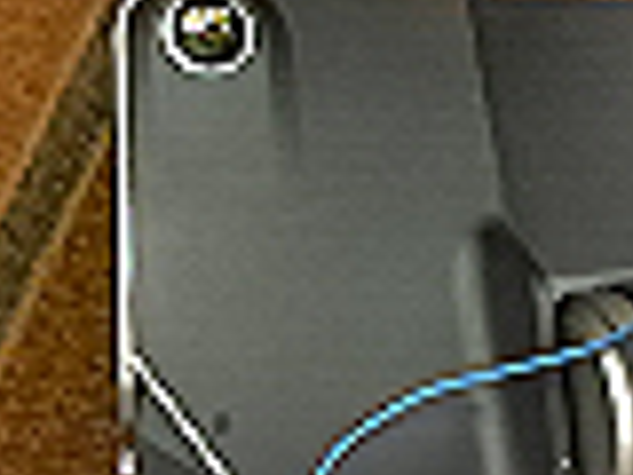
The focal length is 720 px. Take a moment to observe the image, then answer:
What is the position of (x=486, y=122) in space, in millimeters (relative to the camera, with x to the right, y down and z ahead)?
(110, -75, 456)

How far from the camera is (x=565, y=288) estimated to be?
461mm

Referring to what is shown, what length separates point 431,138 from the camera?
0.454 meters

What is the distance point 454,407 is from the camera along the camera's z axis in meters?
0.386

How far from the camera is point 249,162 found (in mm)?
443

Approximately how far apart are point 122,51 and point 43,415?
39.1cm

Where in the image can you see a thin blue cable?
(565,360)

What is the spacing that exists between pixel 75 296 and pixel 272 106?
35.6 cm

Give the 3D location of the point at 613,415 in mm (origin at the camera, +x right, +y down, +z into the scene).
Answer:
(150, 91, 344)

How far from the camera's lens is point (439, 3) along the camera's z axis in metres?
0.474

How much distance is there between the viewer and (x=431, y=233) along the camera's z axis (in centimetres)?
43.3

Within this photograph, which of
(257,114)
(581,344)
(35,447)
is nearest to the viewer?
(581,344)

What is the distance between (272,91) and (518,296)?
0.645ft

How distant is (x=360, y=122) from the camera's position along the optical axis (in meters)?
0.455

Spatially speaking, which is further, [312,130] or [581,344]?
[312,130]

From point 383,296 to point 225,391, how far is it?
0.333 ft

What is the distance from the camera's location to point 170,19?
0.460m

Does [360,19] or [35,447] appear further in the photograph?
[35,447]
